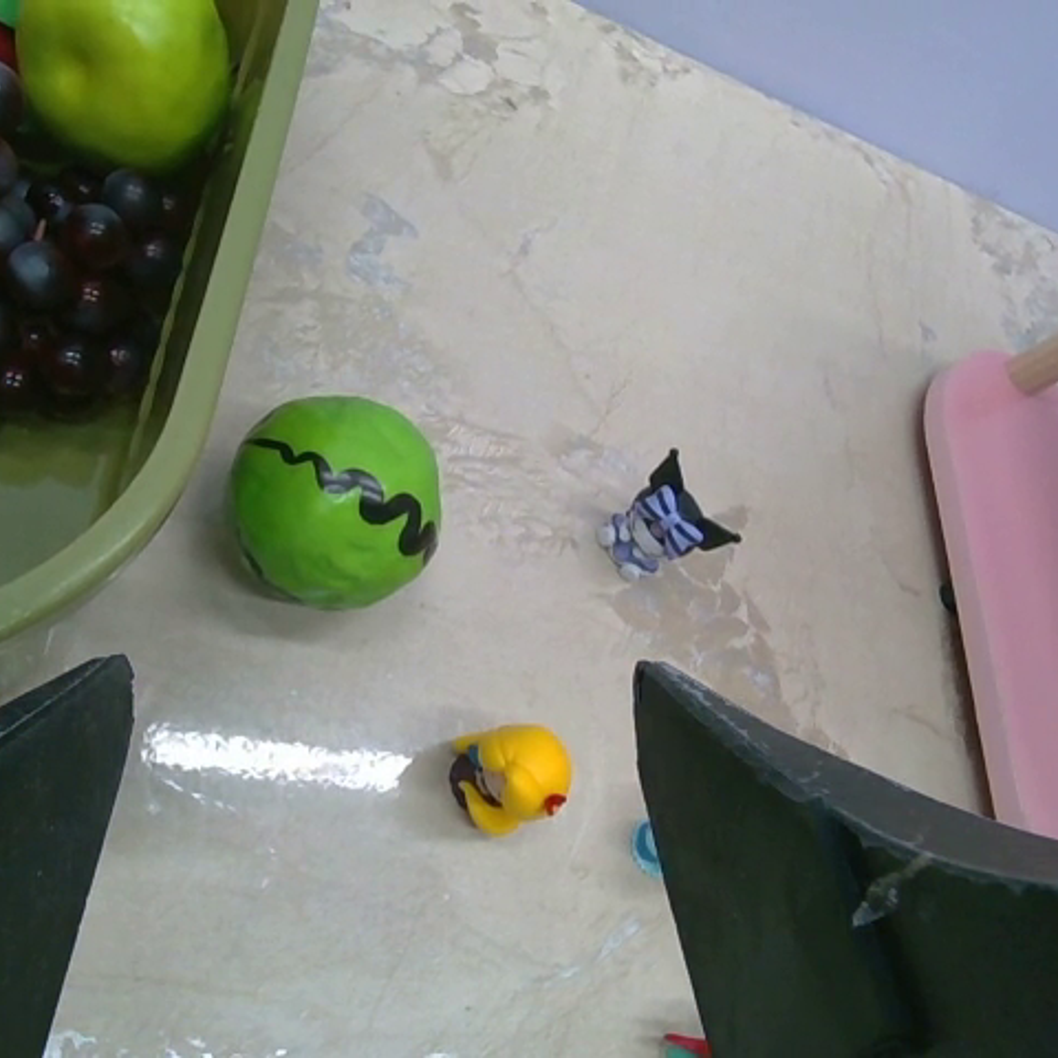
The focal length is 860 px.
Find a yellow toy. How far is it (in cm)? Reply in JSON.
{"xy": [512, 770], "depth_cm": 30.7}
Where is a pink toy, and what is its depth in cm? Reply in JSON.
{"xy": [1021, 463], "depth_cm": 55.0}
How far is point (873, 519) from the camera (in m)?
0.52
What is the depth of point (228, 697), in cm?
32.9
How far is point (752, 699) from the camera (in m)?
0.43
